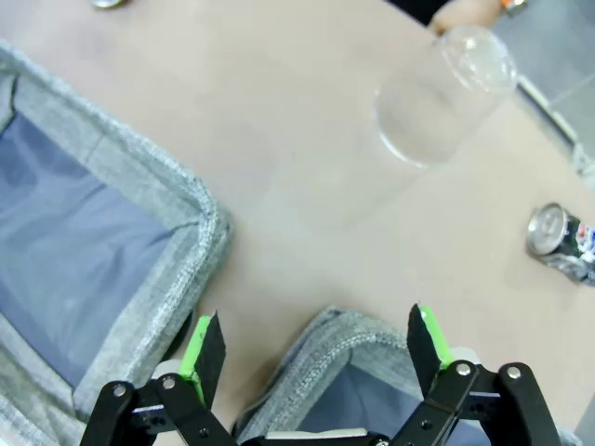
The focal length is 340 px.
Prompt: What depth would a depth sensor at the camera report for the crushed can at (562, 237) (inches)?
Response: 9.3 inches

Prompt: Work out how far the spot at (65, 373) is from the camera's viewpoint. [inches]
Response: 8.4 inches

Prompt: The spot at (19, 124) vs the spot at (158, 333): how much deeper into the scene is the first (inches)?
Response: 2.7 inches

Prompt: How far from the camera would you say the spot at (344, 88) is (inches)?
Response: 10.9 inches

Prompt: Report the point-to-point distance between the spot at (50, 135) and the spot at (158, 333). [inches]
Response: 8.2 inches

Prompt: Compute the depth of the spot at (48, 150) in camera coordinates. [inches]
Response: 9.2 inches

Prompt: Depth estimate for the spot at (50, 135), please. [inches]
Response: 9.2 inches

